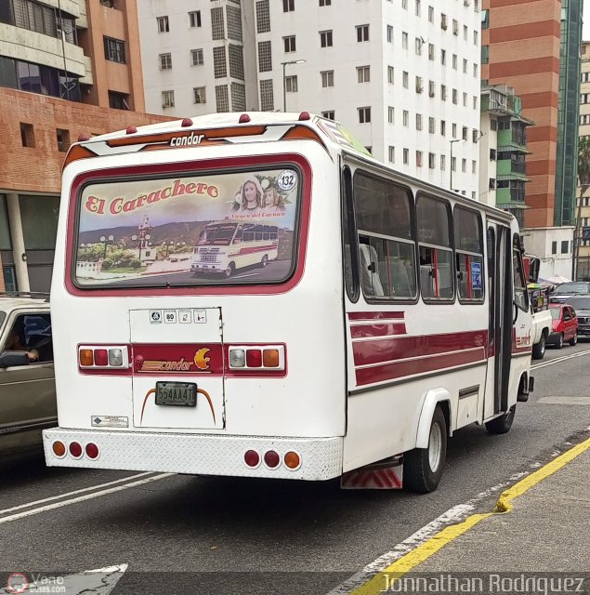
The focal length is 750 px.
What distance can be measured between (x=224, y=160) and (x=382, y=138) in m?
51.8

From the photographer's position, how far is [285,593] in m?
4.50

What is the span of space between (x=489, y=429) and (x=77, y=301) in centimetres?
603

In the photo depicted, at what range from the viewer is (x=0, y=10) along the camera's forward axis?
28797 millimetres

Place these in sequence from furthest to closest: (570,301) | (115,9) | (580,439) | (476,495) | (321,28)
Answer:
(321,28)
(115,9)
(570,301)
(580,439)
(476,495)

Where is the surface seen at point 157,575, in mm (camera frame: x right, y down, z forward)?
(-878, 1778, 4820)

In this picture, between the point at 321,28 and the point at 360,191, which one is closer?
the point at 360,191

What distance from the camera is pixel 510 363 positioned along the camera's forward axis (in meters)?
9.17

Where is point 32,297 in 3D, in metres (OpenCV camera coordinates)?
(-3.00, 0.01, 8.63)

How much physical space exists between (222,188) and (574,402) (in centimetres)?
899

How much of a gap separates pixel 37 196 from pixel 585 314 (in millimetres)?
20792

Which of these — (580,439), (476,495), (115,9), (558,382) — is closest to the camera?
(476,495)

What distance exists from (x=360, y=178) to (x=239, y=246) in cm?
111

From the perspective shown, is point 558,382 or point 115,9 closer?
point 558,382

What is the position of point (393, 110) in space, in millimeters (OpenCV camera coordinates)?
(7447, -14157, 57062)

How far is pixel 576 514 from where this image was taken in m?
5.84

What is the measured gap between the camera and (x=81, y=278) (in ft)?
19.4

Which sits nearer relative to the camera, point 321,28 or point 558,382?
point 558,382

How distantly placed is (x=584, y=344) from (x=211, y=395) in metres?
24.5

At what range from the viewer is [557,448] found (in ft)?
28.8

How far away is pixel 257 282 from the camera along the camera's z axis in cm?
536

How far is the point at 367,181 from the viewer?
587cm

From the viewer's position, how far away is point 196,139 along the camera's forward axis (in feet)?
18.6
